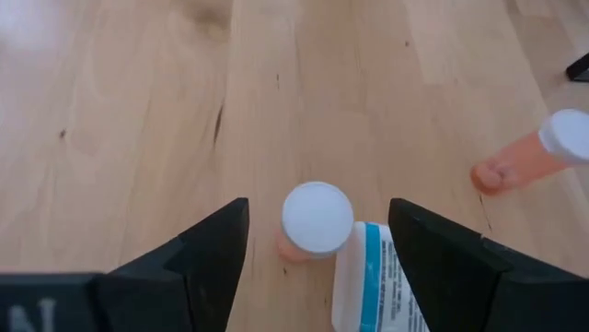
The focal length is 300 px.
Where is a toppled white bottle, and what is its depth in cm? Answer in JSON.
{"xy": [375, 281], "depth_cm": 12.1}
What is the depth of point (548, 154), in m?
0.141
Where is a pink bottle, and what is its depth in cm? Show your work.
Location: (316, 220)
Edge pixels: (309, 258), (324, 183)
Apparent span = sqrt((324 - 309)**2 + (258 - 183)**2) = 76 px
True span ~ 2.7 cm
Depth = focal length * true span / apparent span = 300 * 2.7 / 76 = 10.7 cm
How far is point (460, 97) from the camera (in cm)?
21.6
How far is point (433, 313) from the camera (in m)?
0.083
